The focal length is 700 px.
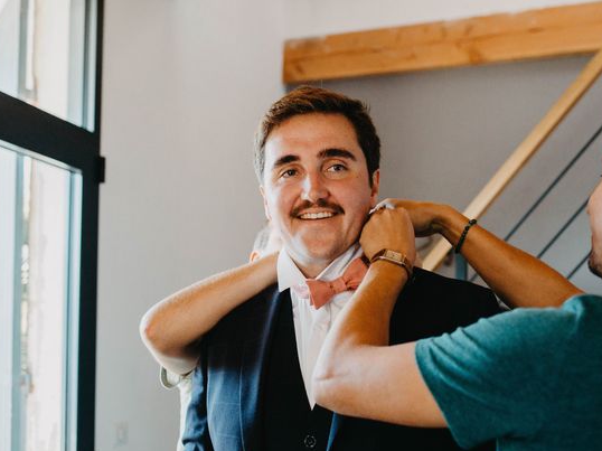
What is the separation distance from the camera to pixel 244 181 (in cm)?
461

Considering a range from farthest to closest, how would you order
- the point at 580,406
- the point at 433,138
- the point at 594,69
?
the point at 433,138, the point at 594,69, the point at 580,406

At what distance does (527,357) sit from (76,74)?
103 inches

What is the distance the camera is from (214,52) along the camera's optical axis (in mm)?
4188

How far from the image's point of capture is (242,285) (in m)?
1.48

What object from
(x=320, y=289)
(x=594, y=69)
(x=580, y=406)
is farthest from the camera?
(x=594, y=69)

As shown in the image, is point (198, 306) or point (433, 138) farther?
point (433, 138)

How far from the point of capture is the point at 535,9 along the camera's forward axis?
4456mm

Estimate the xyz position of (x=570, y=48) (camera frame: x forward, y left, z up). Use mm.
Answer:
(4275, -1650, 1084)

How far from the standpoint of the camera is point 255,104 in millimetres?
4767

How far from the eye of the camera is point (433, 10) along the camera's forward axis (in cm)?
476

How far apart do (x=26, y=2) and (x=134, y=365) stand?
5.47 feet

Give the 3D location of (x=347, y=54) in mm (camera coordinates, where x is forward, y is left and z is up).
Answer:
(4911, -326, 1202)

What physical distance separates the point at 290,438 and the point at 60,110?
2.15 meters

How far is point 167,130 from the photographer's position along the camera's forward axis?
363 cm

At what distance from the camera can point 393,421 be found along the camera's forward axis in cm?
103

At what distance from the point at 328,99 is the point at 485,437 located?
80cm

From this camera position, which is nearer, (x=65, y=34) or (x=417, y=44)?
(x=65, y=34)

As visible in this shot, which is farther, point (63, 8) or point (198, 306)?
point (63, 8)

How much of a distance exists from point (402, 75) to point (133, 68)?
2.23 m

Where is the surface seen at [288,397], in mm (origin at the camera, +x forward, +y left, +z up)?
(1341, 24, -327)

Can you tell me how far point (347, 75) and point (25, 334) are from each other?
9.65ft

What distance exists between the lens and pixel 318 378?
111cm
